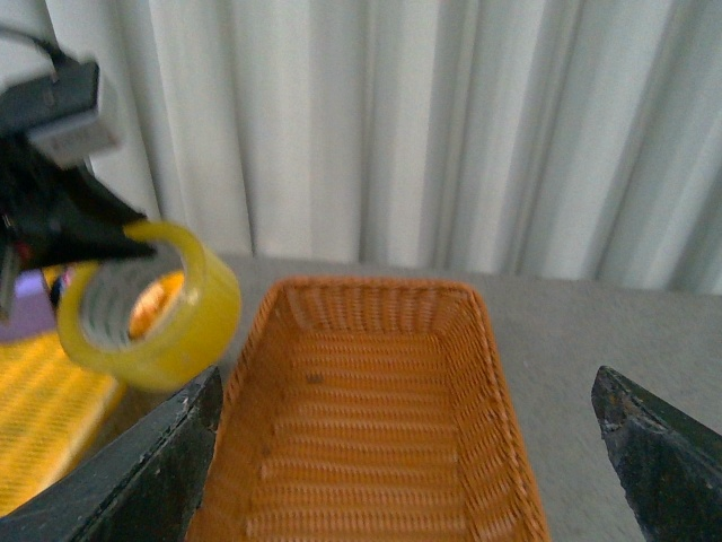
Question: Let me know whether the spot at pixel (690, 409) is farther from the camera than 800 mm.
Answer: No

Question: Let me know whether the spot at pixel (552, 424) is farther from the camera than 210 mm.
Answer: Yes

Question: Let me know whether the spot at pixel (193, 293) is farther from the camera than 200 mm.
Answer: Yes

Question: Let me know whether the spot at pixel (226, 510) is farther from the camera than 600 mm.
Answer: No

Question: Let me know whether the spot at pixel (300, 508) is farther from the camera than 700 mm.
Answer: No

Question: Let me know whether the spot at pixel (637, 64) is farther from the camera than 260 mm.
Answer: Yes

